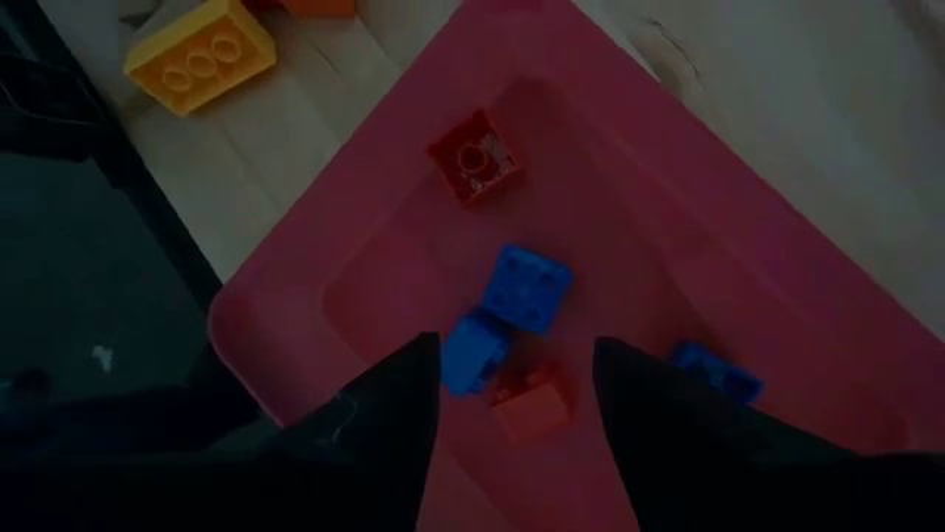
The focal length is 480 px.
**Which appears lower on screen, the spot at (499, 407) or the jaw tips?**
The spot at (499, 407).

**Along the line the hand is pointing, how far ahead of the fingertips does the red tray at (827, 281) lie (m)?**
Approx. 0.093 meters.

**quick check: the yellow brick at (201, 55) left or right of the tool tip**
Left.

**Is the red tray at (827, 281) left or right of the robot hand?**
Right.

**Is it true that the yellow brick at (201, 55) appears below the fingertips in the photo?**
No.

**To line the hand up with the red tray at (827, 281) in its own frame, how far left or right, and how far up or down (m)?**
Right: 0.140 meters and down: 0.021 meters.

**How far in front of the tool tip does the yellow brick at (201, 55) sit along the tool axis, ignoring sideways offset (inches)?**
Approx. 6.2 inches.

